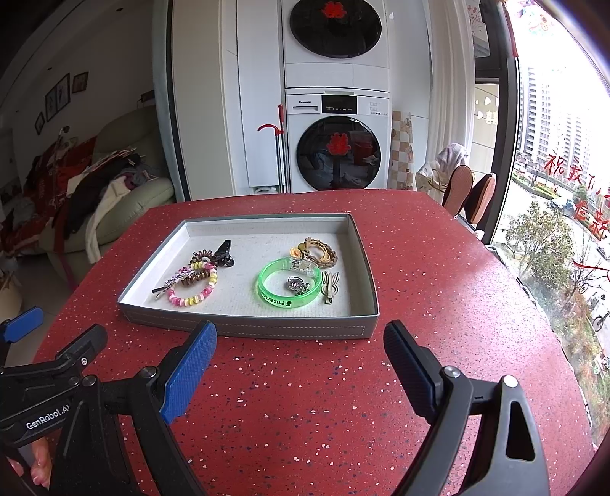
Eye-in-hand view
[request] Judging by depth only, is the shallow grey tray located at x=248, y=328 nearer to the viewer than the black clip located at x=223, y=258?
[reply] Yes
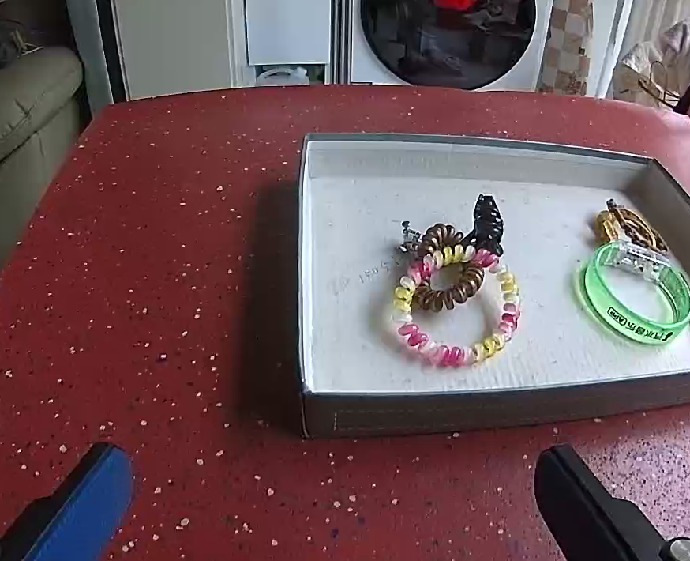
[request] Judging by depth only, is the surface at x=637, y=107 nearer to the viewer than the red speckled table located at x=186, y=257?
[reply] No
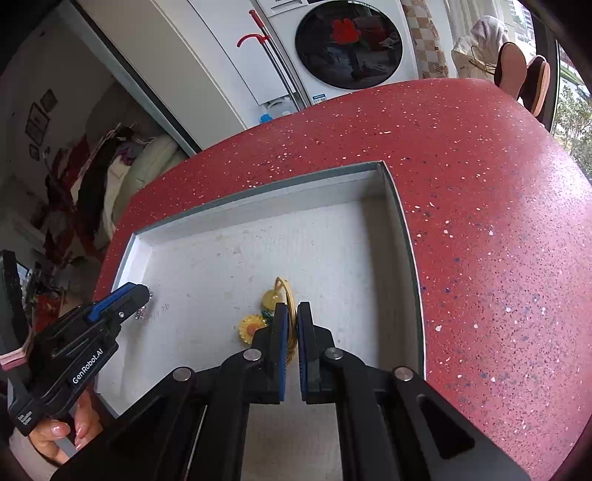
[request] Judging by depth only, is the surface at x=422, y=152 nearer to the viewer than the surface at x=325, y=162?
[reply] Yes
